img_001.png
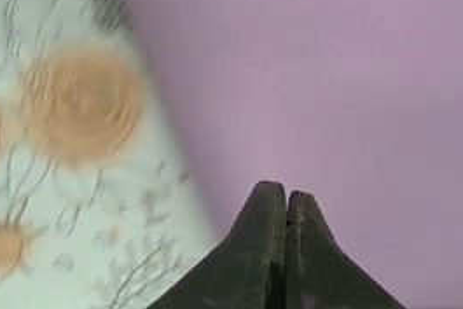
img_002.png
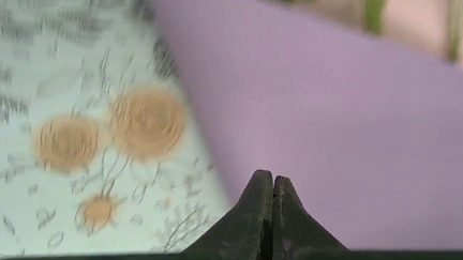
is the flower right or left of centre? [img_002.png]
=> left
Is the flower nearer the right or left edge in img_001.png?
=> left
